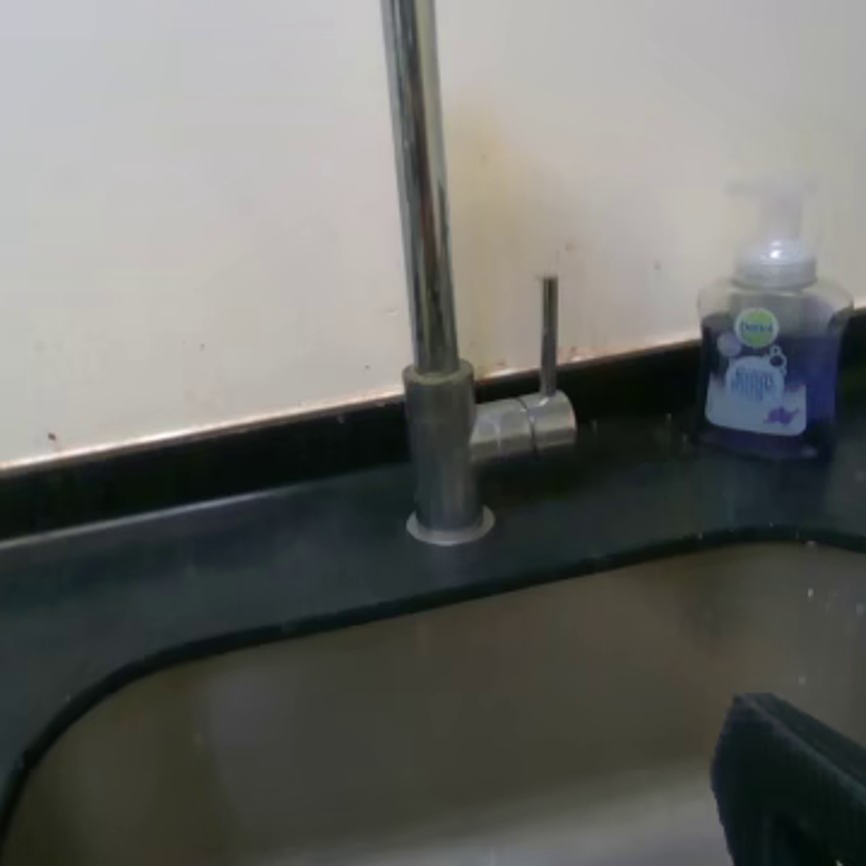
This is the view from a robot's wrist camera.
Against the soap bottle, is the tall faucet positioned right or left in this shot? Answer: left
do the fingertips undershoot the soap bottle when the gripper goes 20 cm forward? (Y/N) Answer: Y.
